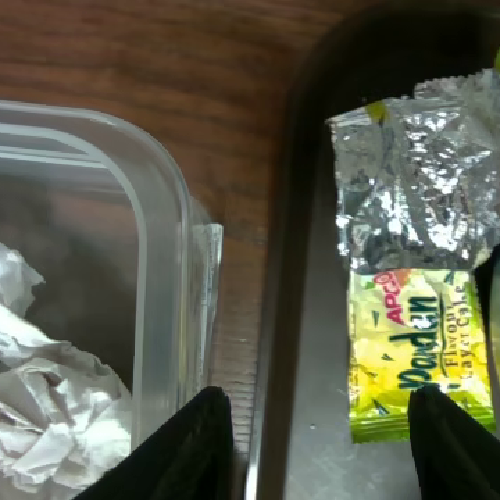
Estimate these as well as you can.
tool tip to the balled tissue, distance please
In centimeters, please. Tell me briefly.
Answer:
The separation between the fingertips and the balled tissue measures 9.9 cm.
